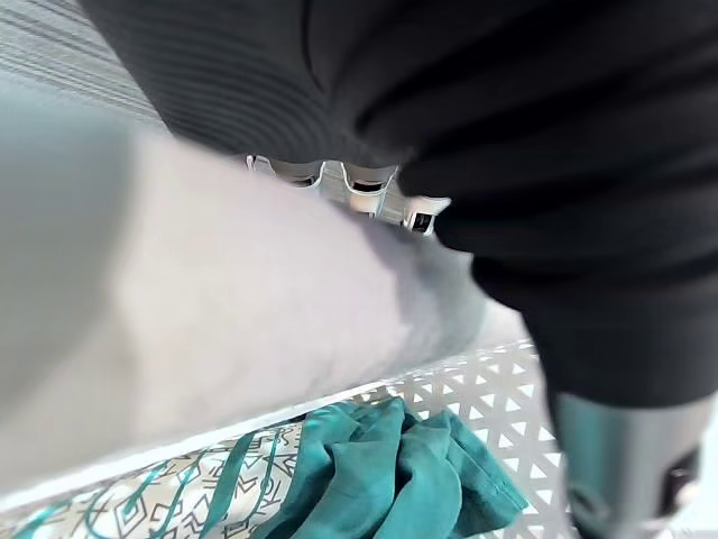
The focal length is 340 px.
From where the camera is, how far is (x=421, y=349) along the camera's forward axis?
0.277 feet

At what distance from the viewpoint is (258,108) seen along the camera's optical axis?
0.248 feet

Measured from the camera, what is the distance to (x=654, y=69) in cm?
4.1

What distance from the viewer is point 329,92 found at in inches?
2.59

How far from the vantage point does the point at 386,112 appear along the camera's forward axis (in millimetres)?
61

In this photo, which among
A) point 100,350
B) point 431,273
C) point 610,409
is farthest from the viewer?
point 431,273

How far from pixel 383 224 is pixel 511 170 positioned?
0.026 m

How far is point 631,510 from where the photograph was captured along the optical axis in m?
0.065

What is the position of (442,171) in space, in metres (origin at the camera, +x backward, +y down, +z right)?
(-0.063, -0.020, 0.014)

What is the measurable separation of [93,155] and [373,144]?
48mm

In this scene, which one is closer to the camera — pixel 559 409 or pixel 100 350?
pixel 100 350

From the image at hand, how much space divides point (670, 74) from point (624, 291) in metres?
0.029

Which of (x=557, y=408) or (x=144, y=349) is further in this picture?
(x=557, y=408)

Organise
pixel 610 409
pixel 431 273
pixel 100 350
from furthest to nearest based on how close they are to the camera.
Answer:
pixel 431 273
pixel 610 409
pixel 100 350

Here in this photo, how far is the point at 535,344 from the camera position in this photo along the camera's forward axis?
0.069m

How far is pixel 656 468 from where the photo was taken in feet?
0.198

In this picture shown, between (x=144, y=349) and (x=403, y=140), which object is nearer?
(x=144, y=349)

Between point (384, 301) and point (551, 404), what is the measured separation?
4.2 cm

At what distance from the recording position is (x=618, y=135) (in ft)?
0.149

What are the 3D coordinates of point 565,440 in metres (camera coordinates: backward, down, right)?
(-0.072, 0.034, 0.042)

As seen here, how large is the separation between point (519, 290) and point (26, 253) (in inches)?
2.76

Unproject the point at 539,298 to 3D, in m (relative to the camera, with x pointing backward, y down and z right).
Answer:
(-0.062, 0.003, 0.031)

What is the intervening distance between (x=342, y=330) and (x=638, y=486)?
62 millimetres
